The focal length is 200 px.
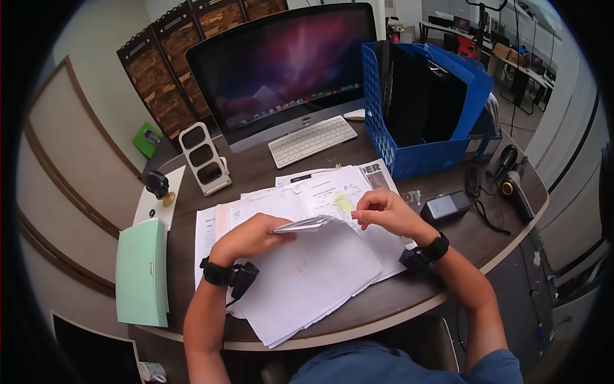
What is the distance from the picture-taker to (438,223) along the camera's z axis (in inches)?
16.30

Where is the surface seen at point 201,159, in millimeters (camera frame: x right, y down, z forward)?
(-361, -102, 543)

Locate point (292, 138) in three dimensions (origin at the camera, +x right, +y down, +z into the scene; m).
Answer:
(-0.074, -0.178, 0.637)

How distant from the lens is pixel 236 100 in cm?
77.7

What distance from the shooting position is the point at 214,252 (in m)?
0.28

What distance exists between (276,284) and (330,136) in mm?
471

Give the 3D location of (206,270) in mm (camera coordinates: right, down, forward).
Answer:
(-171, 124, 259)

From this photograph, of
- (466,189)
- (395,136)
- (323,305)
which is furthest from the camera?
(395,136)

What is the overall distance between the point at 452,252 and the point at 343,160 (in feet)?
1.31

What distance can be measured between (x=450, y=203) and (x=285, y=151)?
0.50m

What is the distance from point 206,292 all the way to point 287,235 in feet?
0.57

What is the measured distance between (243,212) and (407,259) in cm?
39.7

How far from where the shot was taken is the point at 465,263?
0.26 m

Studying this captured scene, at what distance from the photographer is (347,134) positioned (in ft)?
2.03

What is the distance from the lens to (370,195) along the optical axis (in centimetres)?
33.0

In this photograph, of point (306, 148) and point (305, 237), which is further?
point (306, 148)

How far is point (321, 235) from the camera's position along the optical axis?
362mm

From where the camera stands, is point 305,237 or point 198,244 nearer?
point 305,237

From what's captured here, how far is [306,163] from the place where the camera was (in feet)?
1.92

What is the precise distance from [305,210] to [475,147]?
0.55 meters

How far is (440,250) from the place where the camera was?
10.91 inches

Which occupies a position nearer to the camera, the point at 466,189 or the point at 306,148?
the point at 466,189

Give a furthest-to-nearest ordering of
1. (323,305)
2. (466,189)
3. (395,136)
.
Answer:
(395,136)
(466,189)
(323,305)
